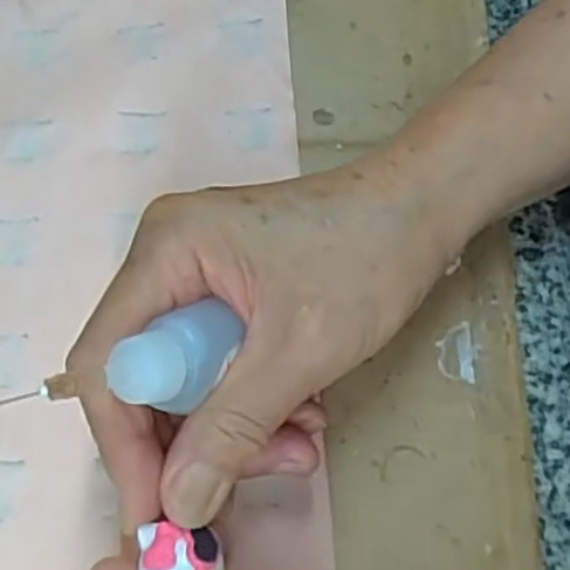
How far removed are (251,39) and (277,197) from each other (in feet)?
0.434

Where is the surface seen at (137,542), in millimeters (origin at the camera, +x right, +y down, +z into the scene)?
(-38, 65, 218)

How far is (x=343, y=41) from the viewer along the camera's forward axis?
0.332 meters

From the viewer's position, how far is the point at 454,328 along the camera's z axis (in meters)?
0.288

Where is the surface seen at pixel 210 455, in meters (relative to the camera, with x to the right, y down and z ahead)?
(-0.020, 0.043, 0.217)

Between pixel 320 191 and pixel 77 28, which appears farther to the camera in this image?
pixel 77 28

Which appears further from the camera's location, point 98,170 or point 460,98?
point 98,170

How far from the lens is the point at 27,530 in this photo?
0.863ft

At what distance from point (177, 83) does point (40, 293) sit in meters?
0.099

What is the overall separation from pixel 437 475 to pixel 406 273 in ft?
0.255

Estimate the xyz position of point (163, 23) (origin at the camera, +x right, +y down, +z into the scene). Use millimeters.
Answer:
(-51, -110, 333)

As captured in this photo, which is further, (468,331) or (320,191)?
(468,331)

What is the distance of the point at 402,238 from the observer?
226mm

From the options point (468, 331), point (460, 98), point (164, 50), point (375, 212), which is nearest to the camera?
point (375, 212)

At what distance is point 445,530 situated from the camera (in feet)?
0.871

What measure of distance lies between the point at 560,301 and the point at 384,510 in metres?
0.097

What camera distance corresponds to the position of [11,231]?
301 mm

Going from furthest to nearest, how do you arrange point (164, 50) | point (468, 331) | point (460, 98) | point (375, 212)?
point (164, 50) → point (468, 331) → point (460, 98) → point (375, 212)

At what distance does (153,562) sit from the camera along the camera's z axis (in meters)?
0.214

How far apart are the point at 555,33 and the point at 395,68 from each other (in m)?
0.072

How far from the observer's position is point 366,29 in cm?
33.4

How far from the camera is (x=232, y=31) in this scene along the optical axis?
333 mm

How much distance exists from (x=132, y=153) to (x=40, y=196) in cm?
3.9
